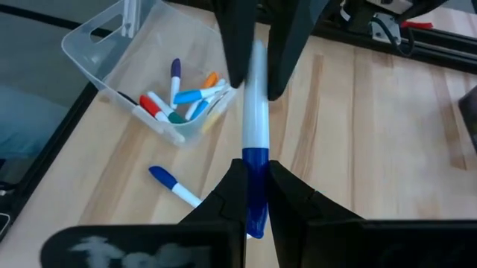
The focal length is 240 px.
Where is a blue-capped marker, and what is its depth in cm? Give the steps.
Position in the image: (256, 135)
Opposite edges: (255, 41), (255, 237)
Apparent span = 237 - 41 = 196 px
True span: about 8.7 cm
Depth = focal length * true span / apparent span = 240 * 8.7 / 196 = 10.7 cm
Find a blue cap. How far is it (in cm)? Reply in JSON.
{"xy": [162, 176], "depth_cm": 28.9}
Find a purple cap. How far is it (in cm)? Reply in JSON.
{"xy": [176, 62], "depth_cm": 36.7}
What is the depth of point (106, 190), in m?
0.285
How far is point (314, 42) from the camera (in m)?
0.435
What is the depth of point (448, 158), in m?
0.346
